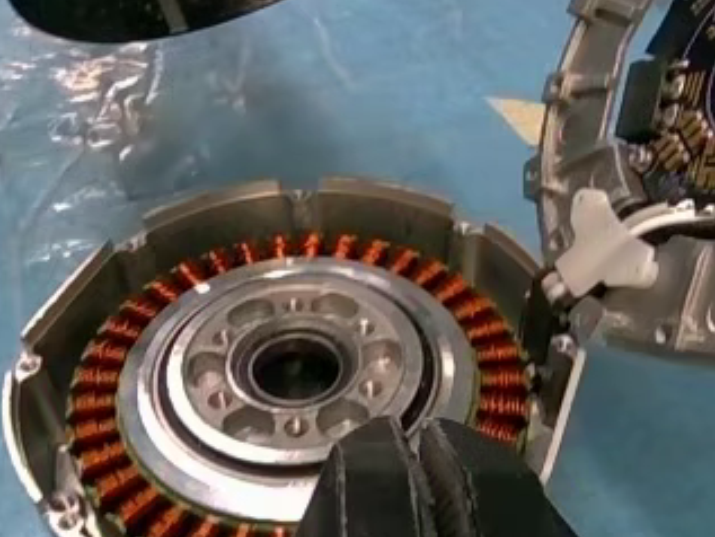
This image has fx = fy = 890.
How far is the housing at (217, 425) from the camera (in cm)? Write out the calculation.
True size ~ 9.5 cm
Edge pixels: (52, 528), (515, 243)
Apparent size = sqrt((515 - 52)**2 + (528 - 243)**2) = 544 px
Distance from the camera = focal length * true size / apparent size = 890 * 9.5 / 544 = 15.5 cm
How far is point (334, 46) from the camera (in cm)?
28.7
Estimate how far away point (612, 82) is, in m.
0.153
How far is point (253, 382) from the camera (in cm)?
14.9
